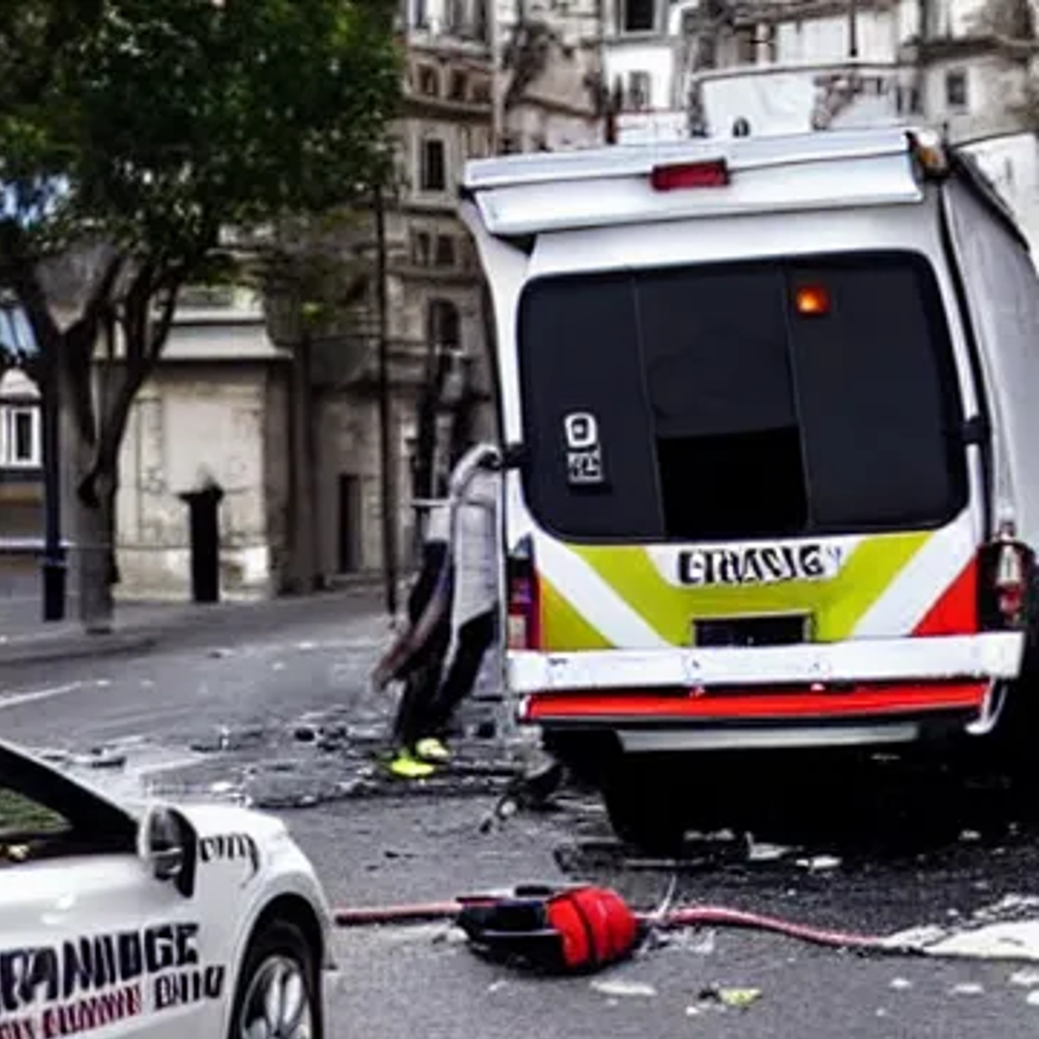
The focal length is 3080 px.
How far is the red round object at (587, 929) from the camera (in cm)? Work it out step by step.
Edges: (549, 924), (641, 924)
Physical span ≈ 30.5 cm
Span in the image = 641 - 549 = 92 px
Depth = focal length × physical span / span in the image = 3080 × 30.5 / 92 = 1021.1 cm
